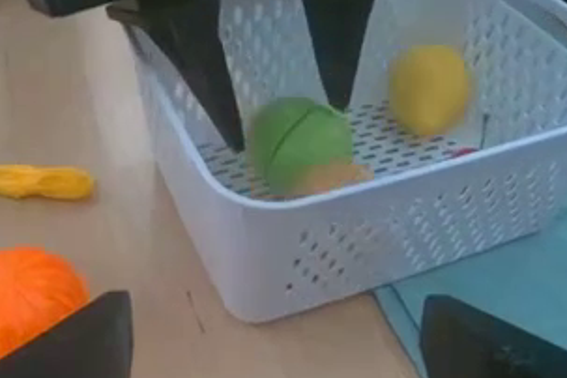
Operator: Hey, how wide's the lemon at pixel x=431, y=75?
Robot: Around 0.042 metres, I'd say.
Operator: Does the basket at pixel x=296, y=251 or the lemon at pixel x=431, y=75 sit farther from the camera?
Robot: The lemon is more distant.
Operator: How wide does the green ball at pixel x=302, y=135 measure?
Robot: Somewhere near 0.049 metres.
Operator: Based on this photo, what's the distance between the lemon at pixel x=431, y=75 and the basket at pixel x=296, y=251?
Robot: Just about 0.160 metres.
